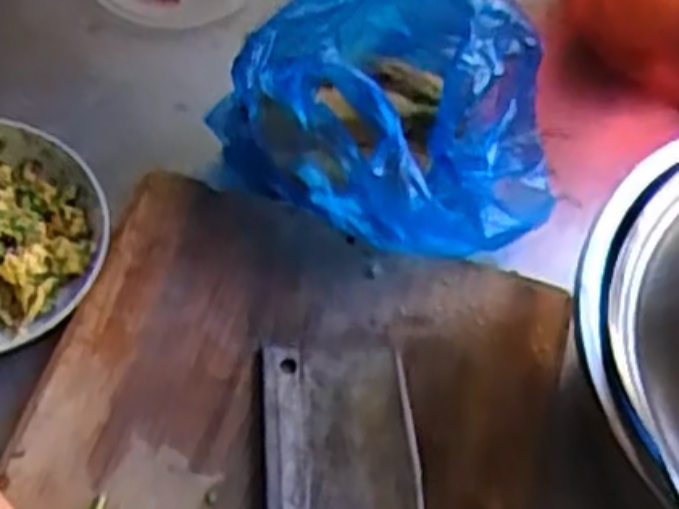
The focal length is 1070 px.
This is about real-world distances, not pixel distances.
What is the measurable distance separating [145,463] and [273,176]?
0.732 feet

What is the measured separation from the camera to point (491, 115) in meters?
0.714

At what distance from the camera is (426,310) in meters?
0.732

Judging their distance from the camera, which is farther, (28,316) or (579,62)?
(579,62)

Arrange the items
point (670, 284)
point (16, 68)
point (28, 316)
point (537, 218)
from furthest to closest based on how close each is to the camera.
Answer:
point (16, 68), point (537, 218), point (28, 316), point (670, 284)

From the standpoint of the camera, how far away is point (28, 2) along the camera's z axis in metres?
0.893

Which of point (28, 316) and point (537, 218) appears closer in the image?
point (28, 316)

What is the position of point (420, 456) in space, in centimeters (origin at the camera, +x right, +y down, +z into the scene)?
(5.0, 12.7, 68.0)

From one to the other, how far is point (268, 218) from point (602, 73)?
33.9cm

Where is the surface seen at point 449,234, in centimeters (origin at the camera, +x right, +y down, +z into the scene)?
(7.5, -1.4, 74.9)

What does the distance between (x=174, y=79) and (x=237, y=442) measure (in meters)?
0.337

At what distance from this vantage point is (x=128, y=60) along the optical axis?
2.810 feet

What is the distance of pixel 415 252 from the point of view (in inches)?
29.62

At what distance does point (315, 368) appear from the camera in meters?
0.699

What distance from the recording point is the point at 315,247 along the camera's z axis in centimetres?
75.3

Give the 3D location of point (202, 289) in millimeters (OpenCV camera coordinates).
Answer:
(-91, 23, 701)

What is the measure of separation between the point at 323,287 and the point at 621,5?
363 millimetres

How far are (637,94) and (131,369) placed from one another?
1.643ft

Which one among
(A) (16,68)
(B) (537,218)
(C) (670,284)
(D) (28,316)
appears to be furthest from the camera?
(A) (16,68)

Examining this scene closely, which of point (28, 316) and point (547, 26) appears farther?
point (547, 26)

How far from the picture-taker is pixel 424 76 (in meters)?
0.807

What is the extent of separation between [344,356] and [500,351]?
0.103m

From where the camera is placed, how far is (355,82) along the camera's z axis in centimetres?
69.8
